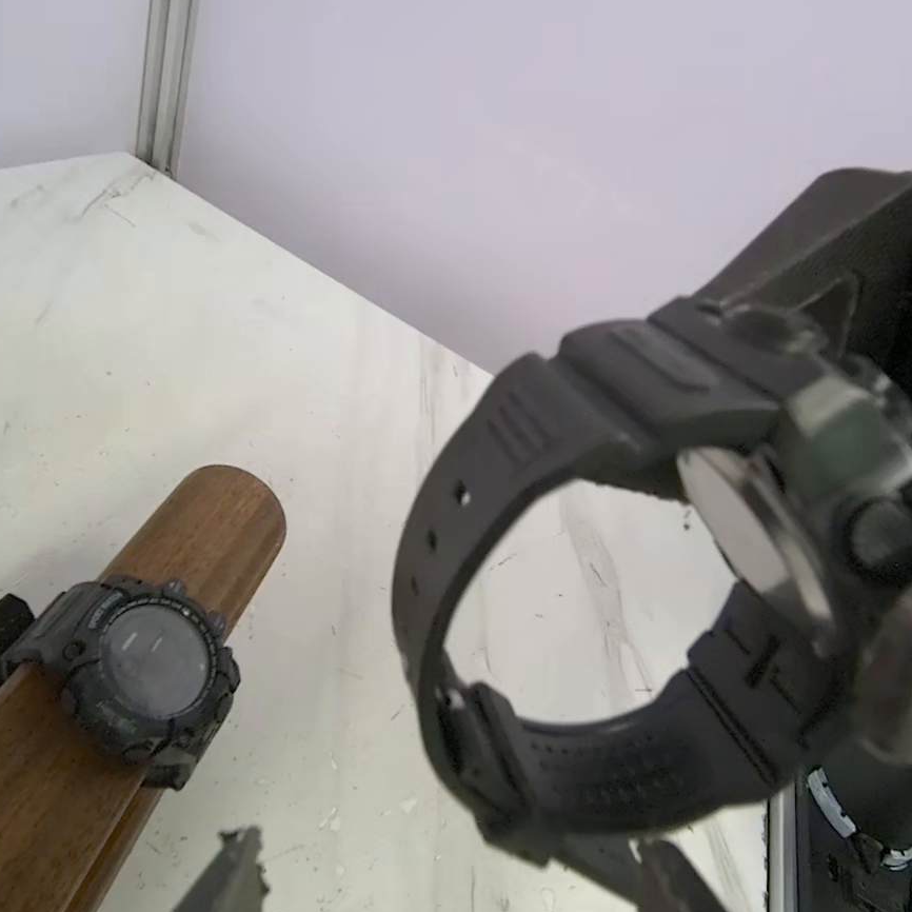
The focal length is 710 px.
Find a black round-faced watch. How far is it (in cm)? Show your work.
Pixel: (134, 655)
Opposite edges: (58, 597), (217, 730)
Size in pixels = sqrt((217 - 58)**2 + (730 - 597)**2) = 207 px
Real size ~ 6.5 cm
Distance from the camera = focal length * real size / size in pixels = 710 * 6.5 / 207 = 22.3 cm
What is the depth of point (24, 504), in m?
0.366
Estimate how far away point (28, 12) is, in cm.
56.9
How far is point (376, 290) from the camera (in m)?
0.747
